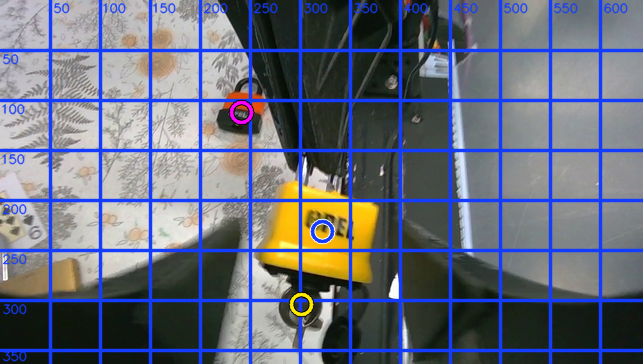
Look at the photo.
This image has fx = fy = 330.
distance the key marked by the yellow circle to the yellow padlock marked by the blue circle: 32 mm.
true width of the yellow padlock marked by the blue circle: 43 mm.
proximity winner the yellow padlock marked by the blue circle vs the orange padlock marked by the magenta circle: The yellow padlock.
